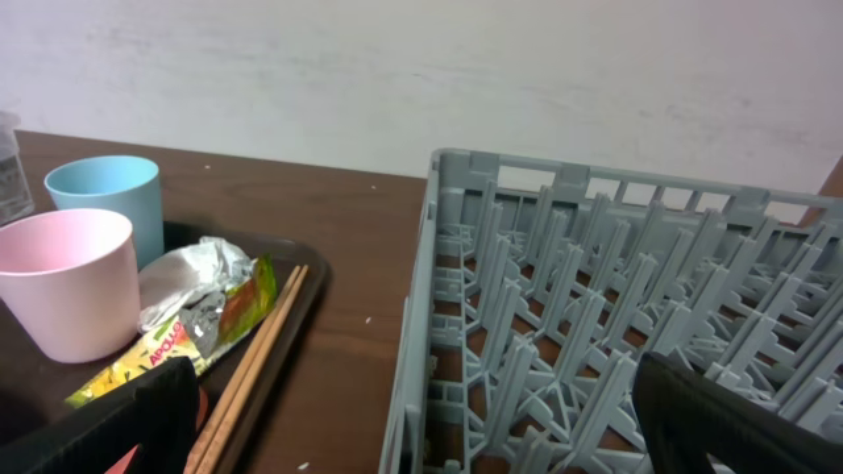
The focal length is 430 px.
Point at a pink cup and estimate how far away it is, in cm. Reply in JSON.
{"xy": [88, 238], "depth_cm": 28.7}
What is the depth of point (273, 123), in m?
0.587
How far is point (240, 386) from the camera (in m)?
0.273
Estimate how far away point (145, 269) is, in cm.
33.5
